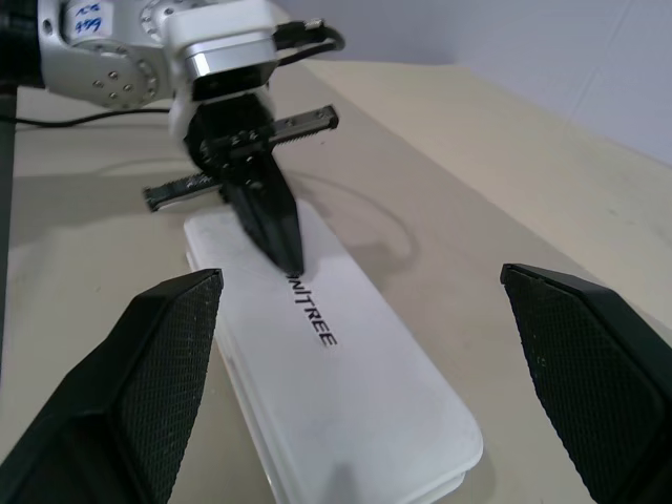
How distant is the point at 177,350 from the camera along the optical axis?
76mm

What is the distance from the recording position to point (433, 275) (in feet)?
1.001

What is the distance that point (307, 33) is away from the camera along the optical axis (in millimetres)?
238

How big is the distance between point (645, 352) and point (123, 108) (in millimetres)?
295

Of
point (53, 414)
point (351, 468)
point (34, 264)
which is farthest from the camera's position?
point (34, 264)

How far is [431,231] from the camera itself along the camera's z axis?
353 mm

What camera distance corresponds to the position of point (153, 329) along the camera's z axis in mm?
68

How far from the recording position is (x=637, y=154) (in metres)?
0.620

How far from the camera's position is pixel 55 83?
0.810ft

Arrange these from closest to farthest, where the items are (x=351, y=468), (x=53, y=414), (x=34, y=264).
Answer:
(x=53, y=414), (x=351, y=468), (x=34, y=264)

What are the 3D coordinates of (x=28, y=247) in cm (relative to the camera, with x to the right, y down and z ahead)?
(-19.7, -0.3, 26.8)

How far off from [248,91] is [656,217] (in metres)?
0.481

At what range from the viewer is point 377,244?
1.065ft

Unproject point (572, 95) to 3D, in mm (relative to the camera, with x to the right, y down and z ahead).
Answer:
(414, -267, 691)

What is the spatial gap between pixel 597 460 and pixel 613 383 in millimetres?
15

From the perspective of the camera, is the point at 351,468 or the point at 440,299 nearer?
the point at 351,468

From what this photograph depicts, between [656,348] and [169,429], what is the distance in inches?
3.19

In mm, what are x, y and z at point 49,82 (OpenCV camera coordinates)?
(-169, -103, 246)

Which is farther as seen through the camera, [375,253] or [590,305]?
[375,253]

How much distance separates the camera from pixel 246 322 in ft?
0.681

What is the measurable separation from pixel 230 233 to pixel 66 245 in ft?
0.374

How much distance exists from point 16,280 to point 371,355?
21.4 cm
